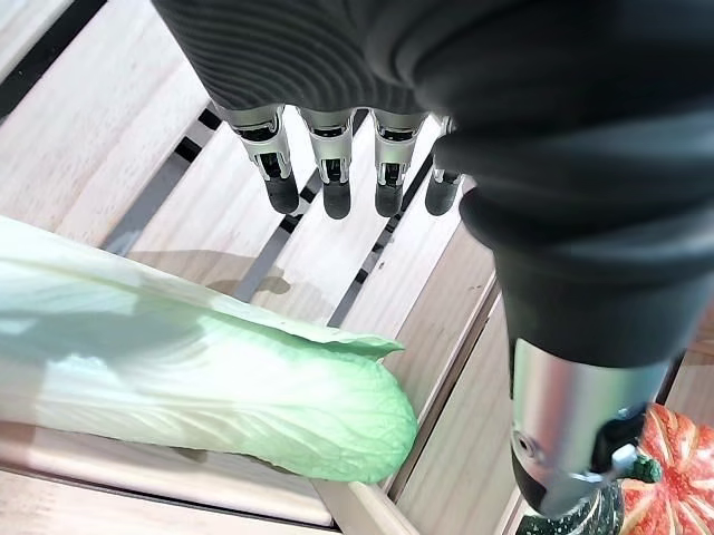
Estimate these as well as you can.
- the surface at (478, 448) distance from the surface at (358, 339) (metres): 0.098
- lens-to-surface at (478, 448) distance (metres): 0.213
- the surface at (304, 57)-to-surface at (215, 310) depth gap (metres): 0.089
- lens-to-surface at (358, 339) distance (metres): 0.211
